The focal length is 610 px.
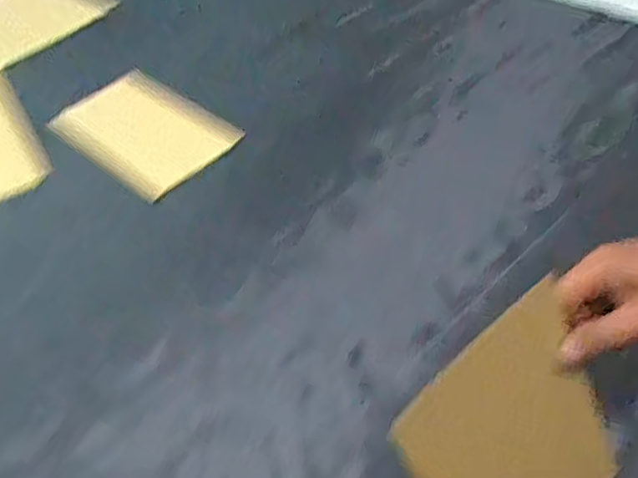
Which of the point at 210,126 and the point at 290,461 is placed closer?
the point at 290,461

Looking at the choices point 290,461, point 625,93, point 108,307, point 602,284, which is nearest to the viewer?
point 602,284

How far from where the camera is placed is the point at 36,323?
64.6 centimetres

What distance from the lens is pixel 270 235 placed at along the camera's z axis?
2.226 ft

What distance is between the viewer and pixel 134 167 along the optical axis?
793 mm

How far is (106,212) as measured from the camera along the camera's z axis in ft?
2.497

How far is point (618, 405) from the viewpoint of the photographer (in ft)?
1.702

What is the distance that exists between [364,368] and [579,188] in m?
0.382

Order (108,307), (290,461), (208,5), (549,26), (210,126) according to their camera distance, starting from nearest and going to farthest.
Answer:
(290,461) → (108,307) → (210,126) → (549,26) → (208,5)

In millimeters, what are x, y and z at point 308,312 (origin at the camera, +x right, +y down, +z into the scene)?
(-11, 76, 628)

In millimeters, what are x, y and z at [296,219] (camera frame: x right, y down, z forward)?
(-25, -23, 699)

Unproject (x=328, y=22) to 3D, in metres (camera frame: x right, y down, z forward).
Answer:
(0.017, -0.383, 1.074)

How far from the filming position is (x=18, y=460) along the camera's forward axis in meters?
0.536

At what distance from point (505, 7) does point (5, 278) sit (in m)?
0.889

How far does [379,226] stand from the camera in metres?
0.742

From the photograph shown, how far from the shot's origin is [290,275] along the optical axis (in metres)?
0.658

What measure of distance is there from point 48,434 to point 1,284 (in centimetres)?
23.4

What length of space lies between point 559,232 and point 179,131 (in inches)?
19.56

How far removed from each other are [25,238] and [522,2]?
0.869 meters

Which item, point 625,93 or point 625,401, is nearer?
point 625,401

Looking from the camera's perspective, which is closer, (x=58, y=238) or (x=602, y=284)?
(x=602, y=284)

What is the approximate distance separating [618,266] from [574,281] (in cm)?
2.8

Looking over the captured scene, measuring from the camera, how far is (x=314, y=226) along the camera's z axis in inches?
27.67
